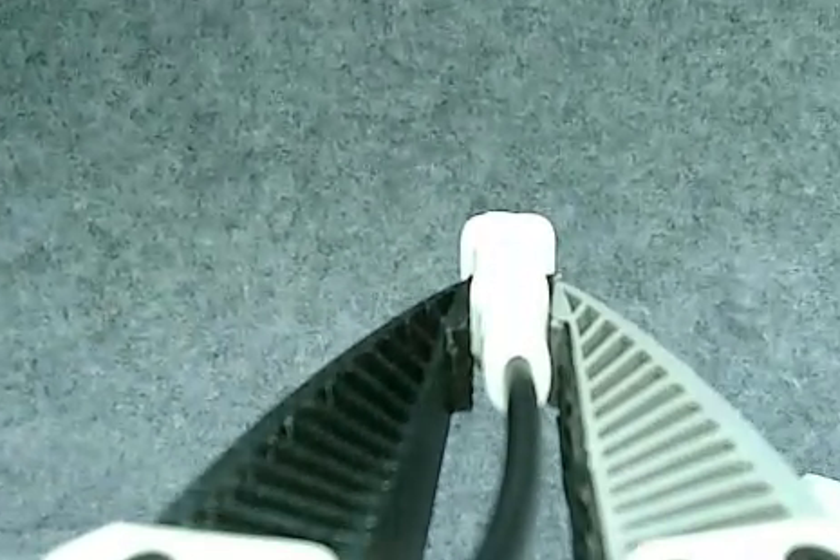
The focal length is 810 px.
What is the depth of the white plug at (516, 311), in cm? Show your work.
Actual size ≈ 1.2 cm
Endpoints: (470, 311), (550, 311)
Apparent size = 550 − 470 = 80 px
Depth = focal length × actual size / apparent size = 810 × 1.2 / 80 = 12.2 cm
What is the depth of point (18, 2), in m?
0.239
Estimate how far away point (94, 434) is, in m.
0.233
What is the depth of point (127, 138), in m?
0.237
